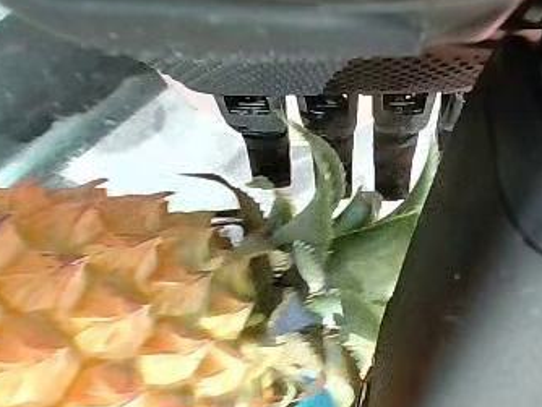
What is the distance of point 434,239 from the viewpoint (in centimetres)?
6.6

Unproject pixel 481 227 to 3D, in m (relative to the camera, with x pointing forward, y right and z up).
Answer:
(0.055, 0.025, -0.003)

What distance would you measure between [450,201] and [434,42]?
2.1 centimetres

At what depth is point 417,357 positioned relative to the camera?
7.1 cm

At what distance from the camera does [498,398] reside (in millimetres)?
62

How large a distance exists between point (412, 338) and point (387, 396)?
17 millimetres

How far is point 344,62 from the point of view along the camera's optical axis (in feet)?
0.306

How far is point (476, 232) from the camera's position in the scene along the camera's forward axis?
0.056m

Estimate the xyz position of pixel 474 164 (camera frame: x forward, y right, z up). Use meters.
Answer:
(0.058, 0.025, 0.005)

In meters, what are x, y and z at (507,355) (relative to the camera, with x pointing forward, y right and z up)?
(0.058, 0.030, -0.020)

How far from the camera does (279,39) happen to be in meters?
0.062

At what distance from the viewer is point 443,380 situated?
0.216ft

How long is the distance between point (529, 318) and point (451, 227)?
1.5cm

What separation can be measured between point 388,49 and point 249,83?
4.6 centimetres

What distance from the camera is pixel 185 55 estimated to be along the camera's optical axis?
0.069 meters

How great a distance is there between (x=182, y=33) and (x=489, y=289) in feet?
0.156

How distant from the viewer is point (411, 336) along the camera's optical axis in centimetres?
7.2

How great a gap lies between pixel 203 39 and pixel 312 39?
13mm
